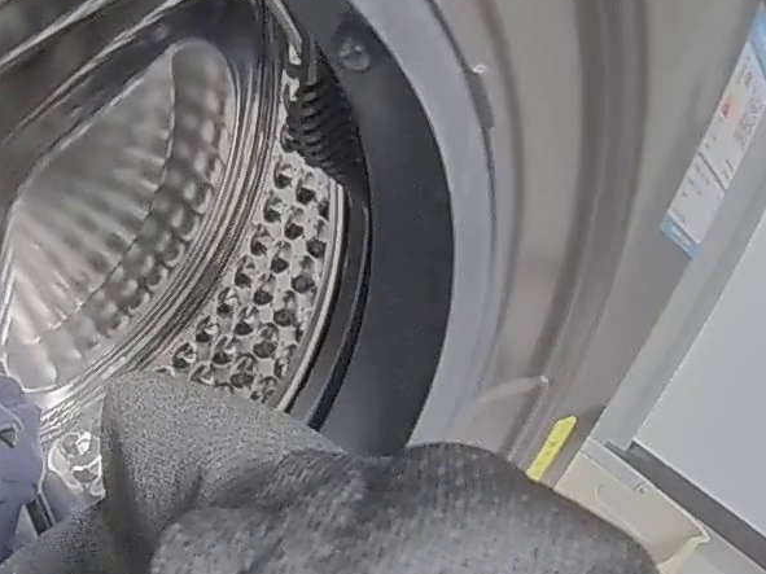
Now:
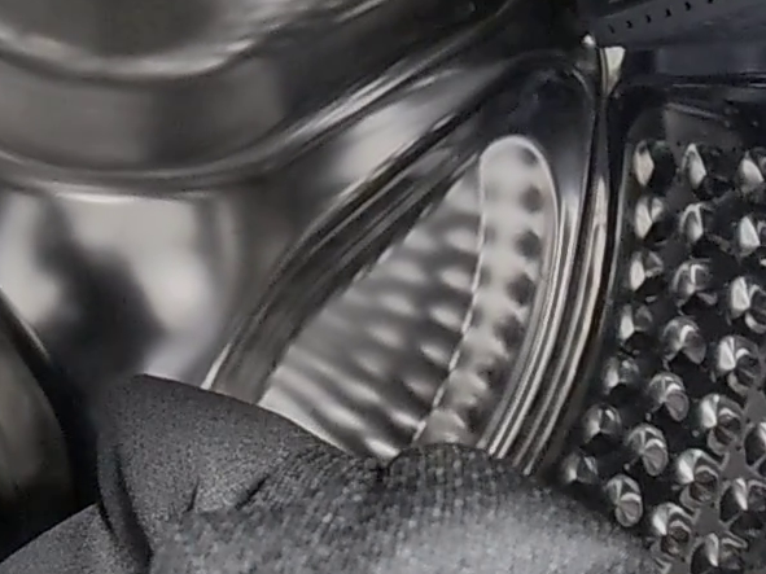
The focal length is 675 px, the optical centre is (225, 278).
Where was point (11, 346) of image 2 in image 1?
out of view
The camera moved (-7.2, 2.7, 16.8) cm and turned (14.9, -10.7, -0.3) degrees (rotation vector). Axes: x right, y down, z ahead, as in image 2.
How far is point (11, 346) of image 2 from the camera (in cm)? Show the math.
Same point in image 1: out of view, so can't triangulate
Depth ≈ 22.2 cm
